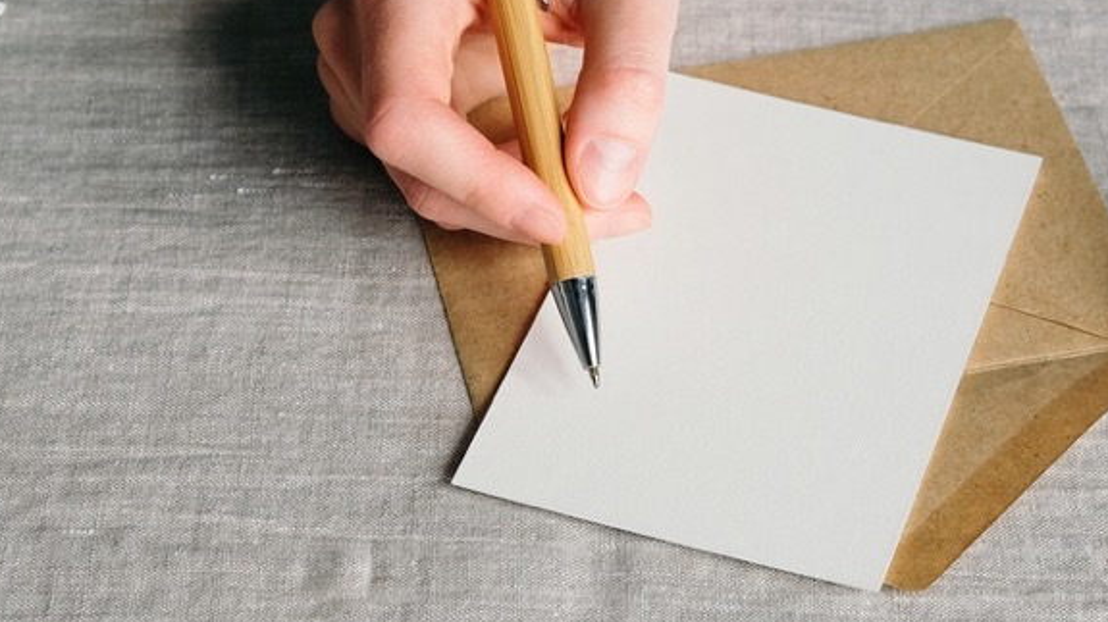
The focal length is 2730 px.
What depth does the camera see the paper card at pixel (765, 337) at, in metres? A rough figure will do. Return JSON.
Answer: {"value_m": 0.62}
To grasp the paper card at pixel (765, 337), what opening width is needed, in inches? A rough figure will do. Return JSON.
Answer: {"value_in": 4}
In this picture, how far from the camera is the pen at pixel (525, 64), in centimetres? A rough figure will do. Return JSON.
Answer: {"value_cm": 62}
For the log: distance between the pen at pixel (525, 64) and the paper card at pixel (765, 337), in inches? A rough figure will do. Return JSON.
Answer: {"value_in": 3}
